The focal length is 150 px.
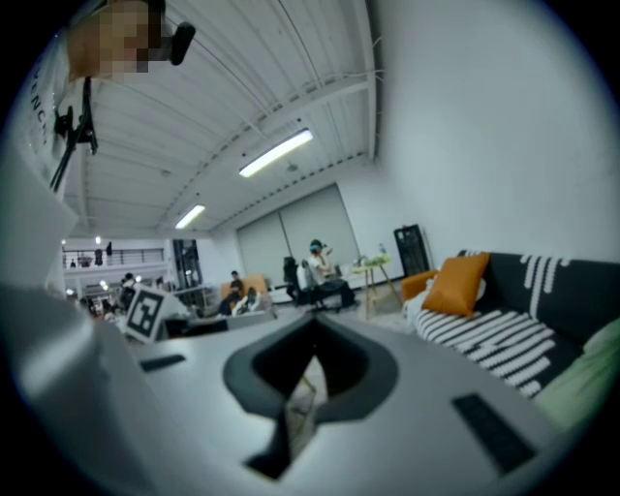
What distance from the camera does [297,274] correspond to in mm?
2248

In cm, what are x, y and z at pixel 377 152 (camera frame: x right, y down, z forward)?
(137.1, -193.8, 274.6)

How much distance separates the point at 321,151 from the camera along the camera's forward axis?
258.8cm

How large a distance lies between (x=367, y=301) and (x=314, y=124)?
8.784 ft

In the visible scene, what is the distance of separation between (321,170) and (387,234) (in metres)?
2.113

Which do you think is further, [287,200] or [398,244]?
[287,200]

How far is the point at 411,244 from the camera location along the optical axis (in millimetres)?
1990

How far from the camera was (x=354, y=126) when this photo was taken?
2.071 metres

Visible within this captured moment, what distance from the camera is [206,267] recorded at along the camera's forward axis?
15.734ft

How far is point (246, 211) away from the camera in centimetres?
410.7

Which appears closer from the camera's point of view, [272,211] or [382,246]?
[382,246]

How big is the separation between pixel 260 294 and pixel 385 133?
411.0 cm

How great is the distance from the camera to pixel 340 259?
3.368 m

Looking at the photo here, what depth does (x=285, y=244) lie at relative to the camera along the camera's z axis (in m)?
3.879

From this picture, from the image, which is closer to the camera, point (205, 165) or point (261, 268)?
point (205, 165)

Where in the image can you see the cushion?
[455,283]

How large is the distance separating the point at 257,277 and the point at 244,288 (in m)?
0.653

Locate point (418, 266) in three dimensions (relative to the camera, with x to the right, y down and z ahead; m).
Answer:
(1.592, 0.388, 1.953)
